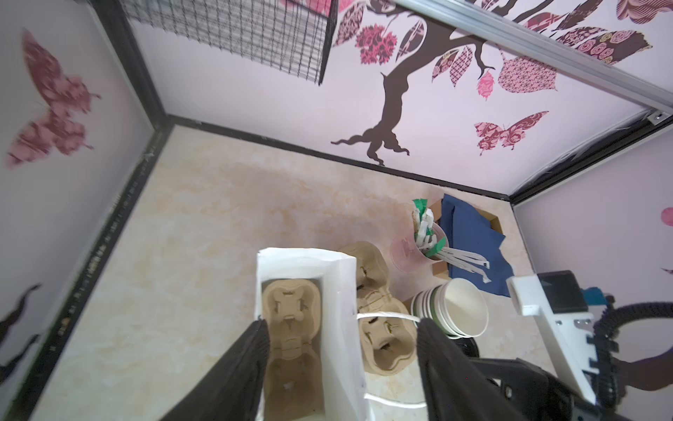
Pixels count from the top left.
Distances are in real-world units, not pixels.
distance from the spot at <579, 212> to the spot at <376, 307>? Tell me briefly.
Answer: Just about 75.7 cm.
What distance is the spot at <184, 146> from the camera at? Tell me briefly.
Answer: Somewhere near 58.4 cm.
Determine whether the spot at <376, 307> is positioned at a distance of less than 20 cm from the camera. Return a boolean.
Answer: False
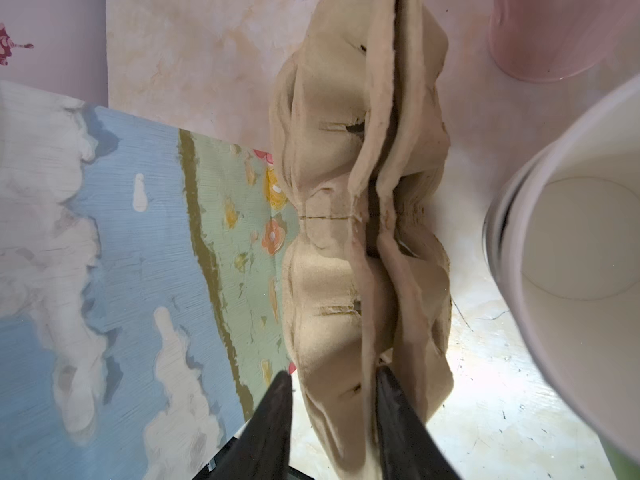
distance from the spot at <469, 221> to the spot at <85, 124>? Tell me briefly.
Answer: Just about 27.5 cm.
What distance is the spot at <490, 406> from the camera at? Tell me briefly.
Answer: Somewhere near 24.2 cm.
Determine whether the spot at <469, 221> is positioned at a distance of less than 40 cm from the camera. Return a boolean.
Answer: True
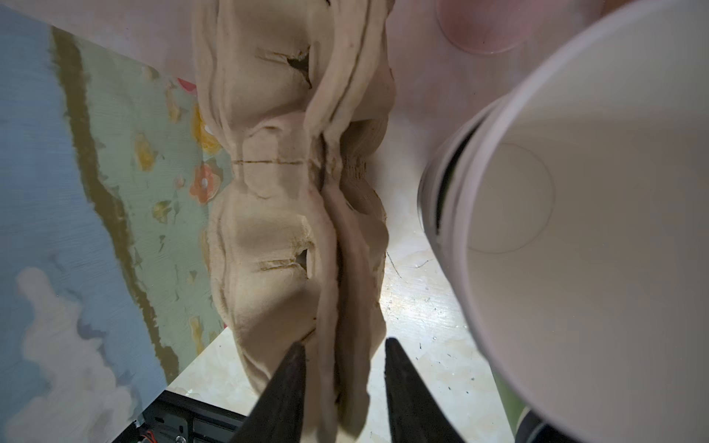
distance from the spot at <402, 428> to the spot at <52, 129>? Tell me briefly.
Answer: Just about 19.5 cm.
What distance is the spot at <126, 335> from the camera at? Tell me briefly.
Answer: Somewhere near 15.3 cm.
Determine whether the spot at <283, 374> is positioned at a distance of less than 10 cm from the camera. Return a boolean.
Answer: True
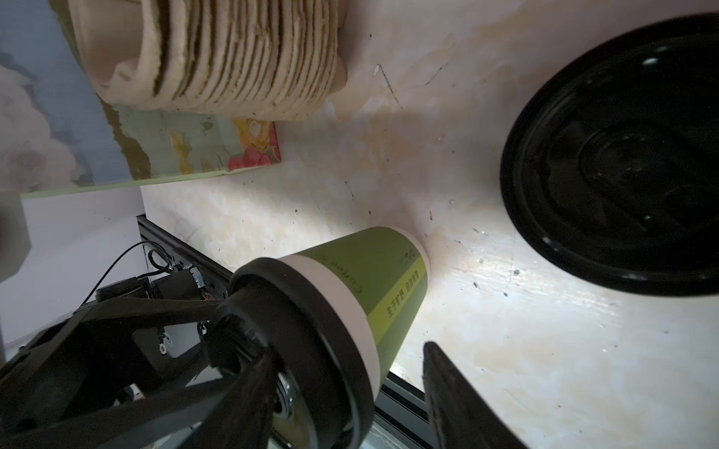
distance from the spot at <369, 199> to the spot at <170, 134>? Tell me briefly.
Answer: Just about 15.6 cm.
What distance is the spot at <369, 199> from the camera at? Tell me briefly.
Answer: Somewhere near 20.7 cm.
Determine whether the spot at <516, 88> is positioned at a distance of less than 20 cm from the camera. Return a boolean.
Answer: True
